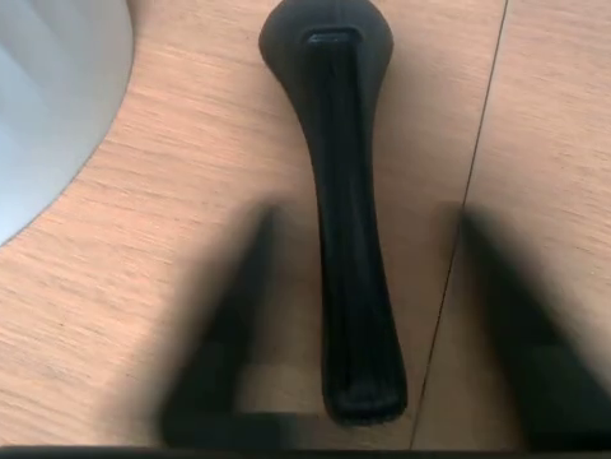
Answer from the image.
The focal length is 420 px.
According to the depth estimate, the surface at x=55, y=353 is 12.5 cm from the camera.
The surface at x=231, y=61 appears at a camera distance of 15.6 cm.
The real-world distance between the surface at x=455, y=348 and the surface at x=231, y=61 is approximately 12.6 cm.
